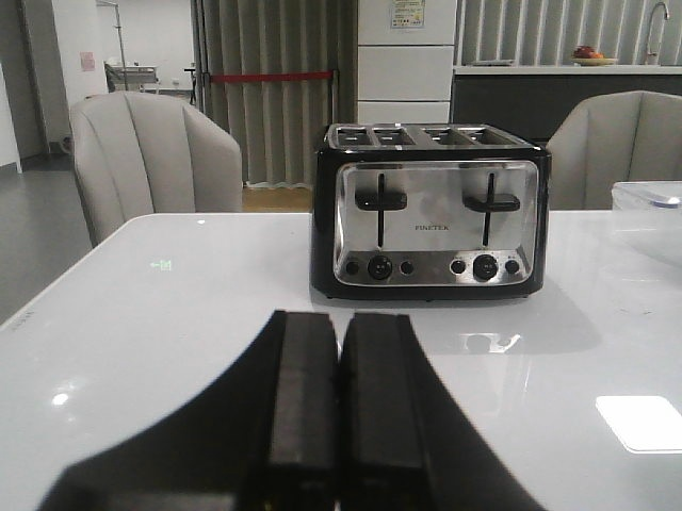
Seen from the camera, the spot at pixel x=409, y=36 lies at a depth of 3.2 m.
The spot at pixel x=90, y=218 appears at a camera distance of 1.3 m.
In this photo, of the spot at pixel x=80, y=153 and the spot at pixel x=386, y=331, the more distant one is the spot at pixel x=80, y=153.
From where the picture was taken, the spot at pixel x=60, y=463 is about 0.4 m away.
